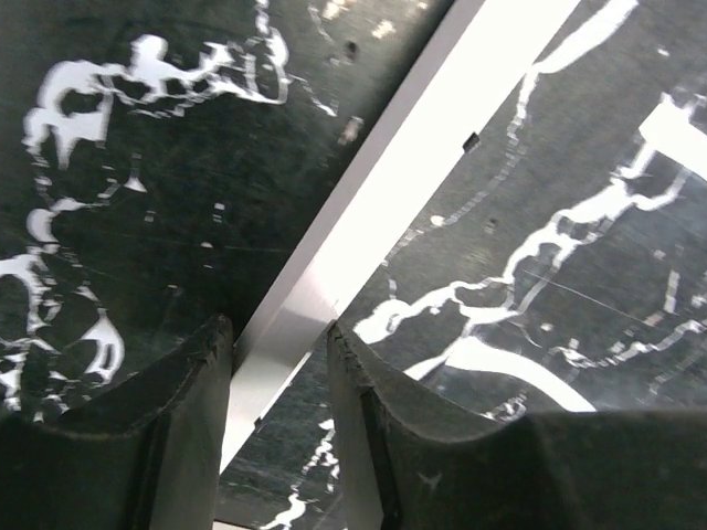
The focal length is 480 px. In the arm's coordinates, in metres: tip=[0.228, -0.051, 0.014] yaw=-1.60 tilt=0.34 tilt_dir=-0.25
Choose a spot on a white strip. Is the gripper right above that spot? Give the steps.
White strip: at (485, 46)
Going straight down, the gripper lands at: (278, 326)
Gap right in the image ≈ 0.047 m
Gap up in the image ≈ 0.080 m
Image right, in the arm's axes = (cos(yaw), sin(yaw)) = (cos(-1.60), sin(-1.60)) = (-0.029, -1.000)
Image up, in the arm's axes = (-sin(yaw), cos(yaw)) = (1.000, -0.029)
Move = gap right · image right + gap up · image up = 0.047 · (-0.029, -1.000) + 0.080 · (1.000, -0.029) = (0.079, -0.049) m
Goal = tip + move = (0.228, -0.051) + (0.079, -0.049) = (0.307, -0.100) m
Length of the move = √(0.079² + (-0.049)²) = 0.093 m
Lined up (within 0.02 m)? 0.093 ≥ 0.02, so no
